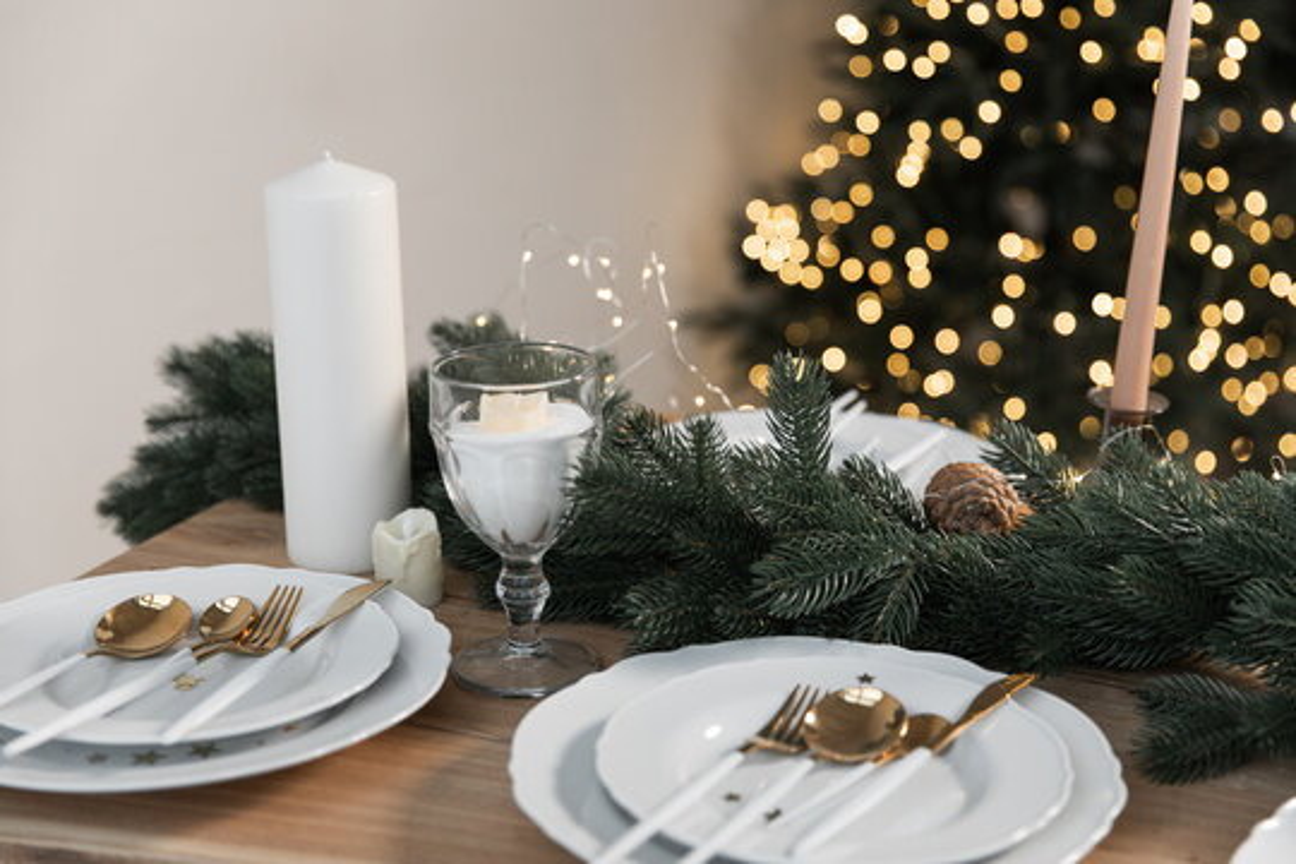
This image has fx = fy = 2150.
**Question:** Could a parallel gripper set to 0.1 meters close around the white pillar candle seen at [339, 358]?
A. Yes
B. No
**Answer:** A

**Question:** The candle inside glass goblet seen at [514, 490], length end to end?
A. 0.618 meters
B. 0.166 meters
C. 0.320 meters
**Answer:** B

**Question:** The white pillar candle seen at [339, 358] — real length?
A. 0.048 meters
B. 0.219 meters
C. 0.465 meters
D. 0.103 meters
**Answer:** B

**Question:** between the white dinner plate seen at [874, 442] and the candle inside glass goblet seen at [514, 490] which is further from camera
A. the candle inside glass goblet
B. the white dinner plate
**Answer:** B

